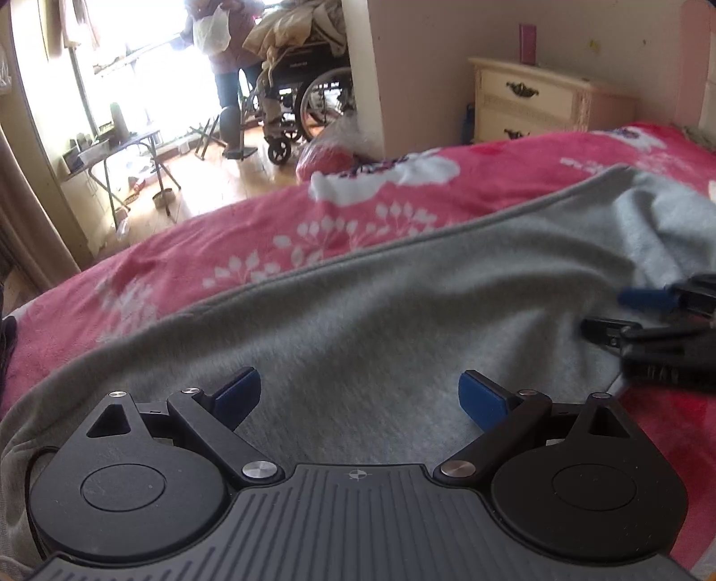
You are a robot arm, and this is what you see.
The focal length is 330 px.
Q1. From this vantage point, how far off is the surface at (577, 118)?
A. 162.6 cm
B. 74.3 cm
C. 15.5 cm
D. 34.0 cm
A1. B

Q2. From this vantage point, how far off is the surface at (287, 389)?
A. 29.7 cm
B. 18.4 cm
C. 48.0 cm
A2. B

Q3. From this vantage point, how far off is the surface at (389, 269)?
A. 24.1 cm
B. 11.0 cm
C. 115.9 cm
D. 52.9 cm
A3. A

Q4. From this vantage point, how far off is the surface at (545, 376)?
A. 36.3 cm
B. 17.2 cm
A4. B

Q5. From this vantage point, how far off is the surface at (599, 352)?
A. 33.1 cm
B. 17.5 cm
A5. B

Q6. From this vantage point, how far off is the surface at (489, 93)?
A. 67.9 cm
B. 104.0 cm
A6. B

